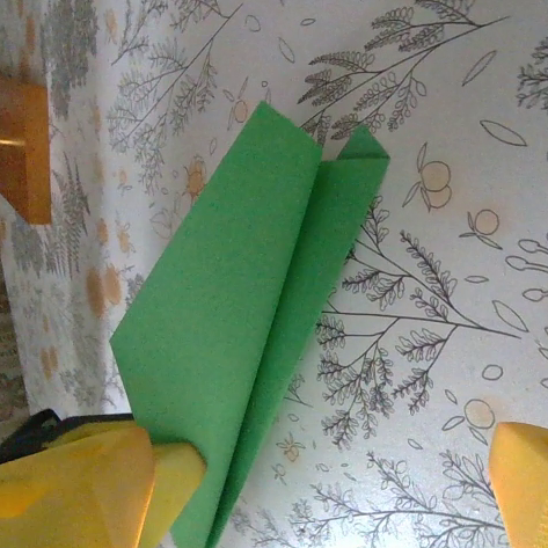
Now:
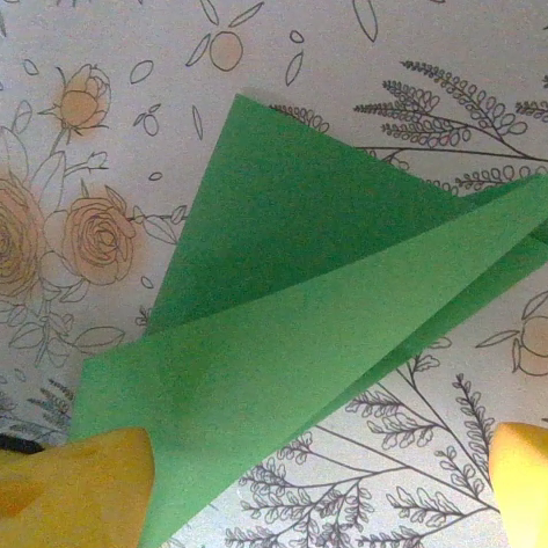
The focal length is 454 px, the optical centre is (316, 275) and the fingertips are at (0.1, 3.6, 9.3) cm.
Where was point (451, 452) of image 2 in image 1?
[418, 292]
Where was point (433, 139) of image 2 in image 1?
[336, 93]
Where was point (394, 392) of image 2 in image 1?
[372, 264]
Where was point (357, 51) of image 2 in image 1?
[289, 72]
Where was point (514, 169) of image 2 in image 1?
[378, 83]
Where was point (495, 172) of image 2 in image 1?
[369, 91]
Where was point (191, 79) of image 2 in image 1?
[230, 136]
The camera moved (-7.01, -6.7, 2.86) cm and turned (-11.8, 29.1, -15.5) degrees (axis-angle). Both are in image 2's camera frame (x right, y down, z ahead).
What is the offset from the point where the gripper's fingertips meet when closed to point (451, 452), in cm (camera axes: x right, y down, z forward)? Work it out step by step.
Match in image 1: (418, 292)
Lens distortion: small
With the camera's turn undone = (418, 292) rotated by (11.8, -29.1, 15.5) degrees = (189, 191)
Parallax in x = 189 - 451 = -262 px
Pixels from centre = 189 - 316 = -127 px
Depth = (focal length * move right - pixels from centre * move ahead) / parallax = (454 * (-7.01) - (-127) * 2.86) / (-262) = (-3182.54 - (-363.22)) / (-262) = -2819.32 / (-262) = 10.8 cm
Right of the camera = (x - centre x) * depth / focal length = (451 - 316) * 10.8 / 454 = 3.2 cm
Down from the camera = (y - centre y) * depth / focal length = (452 - 275) * 10.8 / 454 = 4.2 cm
Offset = (right, down, depth) - fingertips = (3.2, 4.2, 10.8) - (0.1, 3.6, 9.3) = (3.1, 0.6, 1.5) cm
Would closing now pinch that exact spot? maybe
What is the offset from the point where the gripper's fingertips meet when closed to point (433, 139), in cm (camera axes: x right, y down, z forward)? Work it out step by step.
Match in image 1: (336, 93)
Lens distortion: small
With the camera's turn undone = (336, 93) rotated by (11.8, -29.1, 15.5) degrees = (156, -71)
Parallax in x = 156 - 433 = -277 px
Pixels from centre = 156 - 316 = -160 px
Depth = (focal length * move right - pixels from centre * move ahead) / parallax = (454 * (-7.01) - (-160) * 2.86) / (-277) = (-3182.54 - (-457.6)) / (-277) = -2724.94 / (-277) = 9.8 cm
Right of the camera = (x - centre x) * depth / focal length = (433 - 316) * 9.8 / 454 = 2.5 cm
Down from the camera = (y - centre y) * depth / focal length = (139 - 275) * 9.8 / 454 = -2.9 cm
Offset = (right, down, depth) - fingertips = (2.5, -2.9, 9.8) - (0.1, 3.6, 9.3) = (2.4, -6.5, 0.5) cm
Would closing now pinch that exact spot? no
